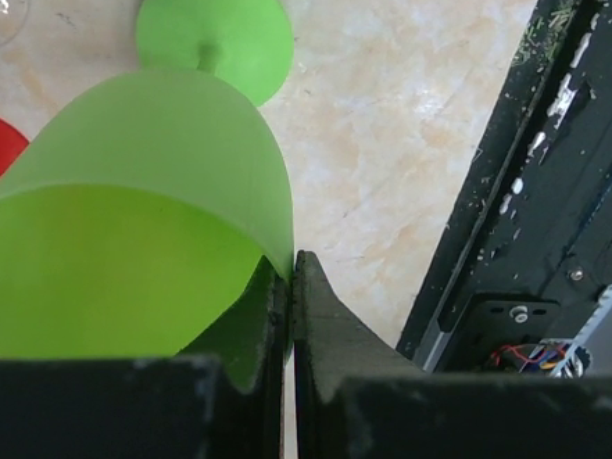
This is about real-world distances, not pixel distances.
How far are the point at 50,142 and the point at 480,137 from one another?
10.16 inches

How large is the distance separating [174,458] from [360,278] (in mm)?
365

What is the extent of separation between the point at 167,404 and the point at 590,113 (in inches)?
13.40

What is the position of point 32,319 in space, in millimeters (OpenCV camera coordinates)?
(-74, 24, 145)

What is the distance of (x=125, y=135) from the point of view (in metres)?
0.120

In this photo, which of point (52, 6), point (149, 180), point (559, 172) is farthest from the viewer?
point (559, 172)

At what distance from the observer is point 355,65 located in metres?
0.282

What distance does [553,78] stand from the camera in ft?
0.998

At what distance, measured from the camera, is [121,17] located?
0.252 meters

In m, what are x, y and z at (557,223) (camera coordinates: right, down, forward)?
(0.170, -0.004, 0.371)

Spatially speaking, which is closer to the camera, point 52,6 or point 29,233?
point 29,233

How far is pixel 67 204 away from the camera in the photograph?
16.0 cm

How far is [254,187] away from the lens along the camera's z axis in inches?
5.14

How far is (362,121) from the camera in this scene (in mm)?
306

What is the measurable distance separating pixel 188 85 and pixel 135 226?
52mm

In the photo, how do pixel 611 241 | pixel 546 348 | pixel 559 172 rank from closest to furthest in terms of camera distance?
pixel 559 172, pixel 611 241, pixel 546 348

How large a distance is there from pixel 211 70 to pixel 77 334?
0.134 meters

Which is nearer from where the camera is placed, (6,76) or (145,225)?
(145,225)

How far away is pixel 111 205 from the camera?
0.559 ft

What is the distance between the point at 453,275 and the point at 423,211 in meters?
0.077

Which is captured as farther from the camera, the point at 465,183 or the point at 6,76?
the point at 465,183

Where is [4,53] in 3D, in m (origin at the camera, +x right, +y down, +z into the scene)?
(-0.149, -0.087, 0.257)

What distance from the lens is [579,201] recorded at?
1.178ft
